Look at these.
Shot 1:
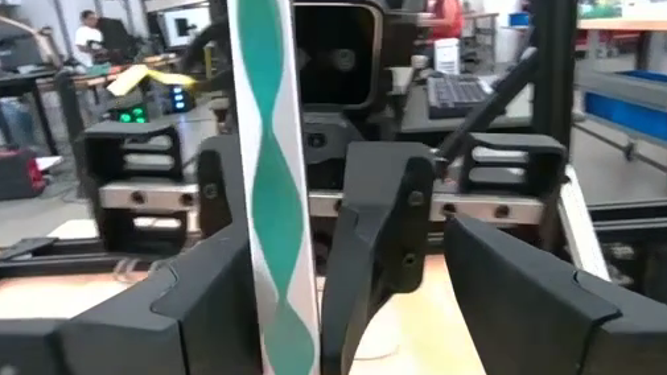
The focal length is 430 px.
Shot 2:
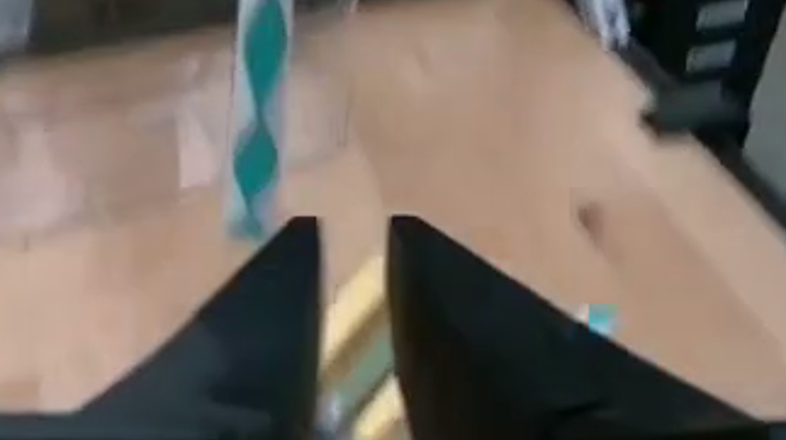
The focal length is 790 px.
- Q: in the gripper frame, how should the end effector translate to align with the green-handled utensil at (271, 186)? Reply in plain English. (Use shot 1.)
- The horizontal and vertical correction to target the green-handled utensil at (271, 186) is 0.7 inches left and 1.0 inches up.
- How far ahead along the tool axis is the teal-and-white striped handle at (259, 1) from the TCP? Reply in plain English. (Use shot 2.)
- Along the tool axis, the teal-and-white striped handle at (259, 1) sits beyond the tool tip by 0.8 inches.
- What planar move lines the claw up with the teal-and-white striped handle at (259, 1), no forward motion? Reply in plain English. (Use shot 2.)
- Centering the claw on the teal-and-white striped handle at (259, 1) means moving it 0.5 inches left and 1.3 inches up.
